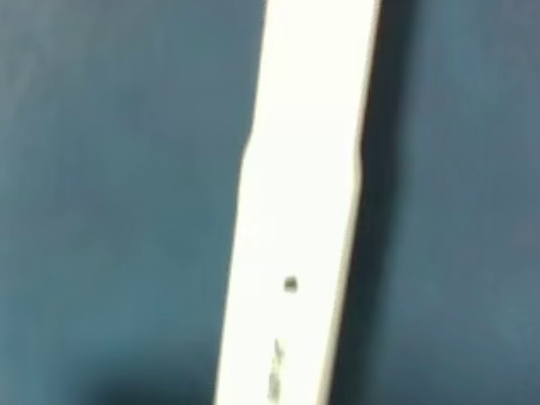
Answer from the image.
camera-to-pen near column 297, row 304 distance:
14 centimetres
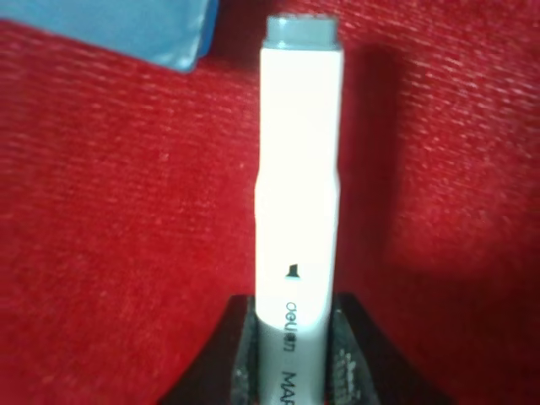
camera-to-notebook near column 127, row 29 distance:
10 centimetres
